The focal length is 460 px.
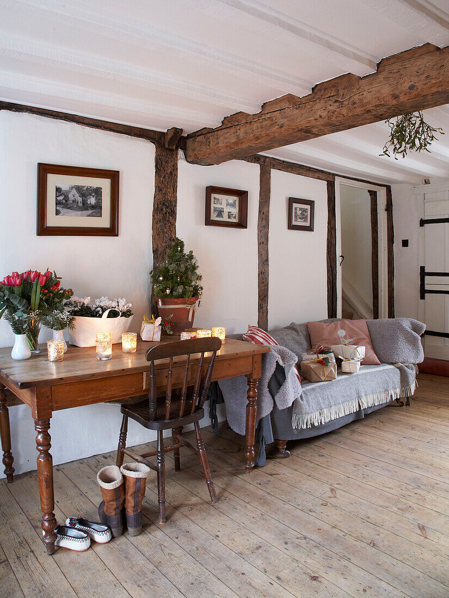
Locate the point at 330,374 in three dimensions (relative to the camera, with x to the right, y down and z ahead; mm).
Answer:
(777, 559, 3361)

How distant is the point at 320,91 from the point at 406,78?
49 centimetres

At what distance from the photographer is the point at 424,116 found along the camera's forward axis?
3.13m

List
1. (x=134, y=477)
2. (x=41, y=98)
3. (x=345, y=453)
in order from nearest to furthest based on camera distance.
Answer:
(x=134, y=477) → (x=41, y=98) → (x=345, y=453)

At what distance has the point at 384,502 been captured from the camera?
247 centimetres

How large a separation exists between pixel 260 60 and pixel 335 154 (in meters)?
2.15

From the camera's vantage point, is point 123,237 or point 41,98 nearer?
point 41,98

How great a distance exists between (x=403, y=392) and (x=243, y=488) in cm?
197

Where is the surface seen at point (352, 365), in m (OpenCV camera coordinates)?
(1.01, 0.52, 3.59)

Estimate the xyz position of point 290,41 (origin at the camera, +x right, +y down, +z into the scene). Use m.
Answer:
(0.30, -1.16, 2.05)

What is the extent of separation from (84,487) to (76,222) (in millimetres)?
1614

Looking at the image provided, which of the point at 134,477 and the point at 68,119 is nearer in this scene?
the point at 134,477

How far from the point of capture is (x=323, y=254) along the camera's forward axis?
15.4 ft

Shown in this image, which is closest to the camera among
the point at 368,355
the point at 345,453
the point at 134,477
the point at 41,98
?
the point at 134,477

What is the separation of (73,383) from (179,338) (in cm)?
104

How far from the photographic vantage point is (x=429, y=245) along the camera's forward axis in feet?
17.8

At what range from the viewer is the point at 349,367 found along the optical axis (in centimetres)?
359

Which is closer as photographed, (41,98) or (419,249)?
(41,98)

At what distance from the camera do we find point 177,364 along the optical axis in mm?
2406

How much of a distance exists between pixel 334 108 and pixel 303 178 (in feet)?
6.64

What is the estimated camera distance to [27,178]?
2.75 meters

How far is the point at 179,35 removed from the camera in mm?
2012

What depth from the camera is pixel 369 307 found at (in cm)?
579
